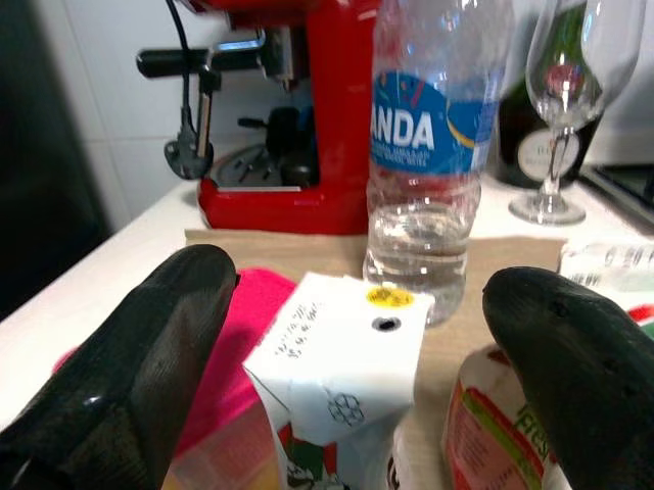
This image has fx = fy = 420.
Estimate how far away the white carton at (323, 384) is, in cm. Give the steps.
Actual size: about 3.7 cm
Edges: (245, 368), (411, 402)
Apparent size = sqrt((411 - 245)^2 + (402 - 368)^2) = 169 px
Distance from the camera = focal length * actual size / apparent size = 420 * 3.7 / 169 = 9.2 cm
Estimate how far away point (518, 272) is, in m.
0.09
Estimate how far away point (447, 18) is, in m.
0.17
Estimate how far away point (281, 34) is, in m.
0.36
